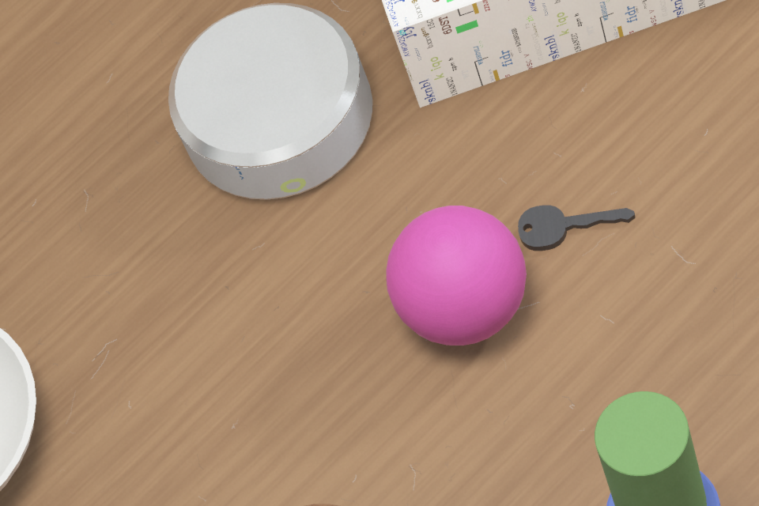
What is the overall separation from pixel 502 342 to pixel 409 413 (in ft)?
0.158

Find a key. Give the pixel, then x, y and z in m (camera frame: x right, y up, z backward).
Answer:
[558, 224], at (0.075, 0.012, -1.074)

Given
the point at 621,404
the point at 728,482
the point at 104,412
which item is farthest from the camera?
the point at 104,412

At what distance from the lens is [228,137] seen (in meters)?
1.094

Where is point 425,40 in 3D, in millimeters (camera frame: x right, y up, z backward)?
(20, 90, -1086)

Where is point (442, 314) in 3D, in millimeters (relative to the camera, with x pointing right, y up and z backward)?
(25, -24, -1020)

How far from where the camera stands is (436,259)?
1017mm

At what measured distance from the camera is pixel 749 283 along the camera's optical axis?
1045 mm

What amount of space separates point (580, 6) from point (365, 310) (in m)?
0.159

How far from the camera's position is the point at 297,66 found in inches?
43.55

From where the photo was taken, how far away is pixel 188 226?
3.669 ft

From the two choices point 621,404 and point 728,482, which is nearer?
point 621,404

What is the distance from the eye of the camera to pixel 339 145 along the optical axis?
1.100m

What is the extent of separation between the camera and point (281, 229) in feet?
3.633

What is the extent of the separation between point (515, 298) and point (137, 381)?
16.9 cm

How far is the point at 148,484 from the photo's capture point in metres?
1.057

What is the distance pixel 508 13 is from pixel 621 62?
0.060m

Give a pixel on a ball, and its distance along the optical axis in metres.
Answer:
(455, 275), 1.014 metres

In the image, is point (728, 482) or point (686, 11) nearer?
point (728, 482)
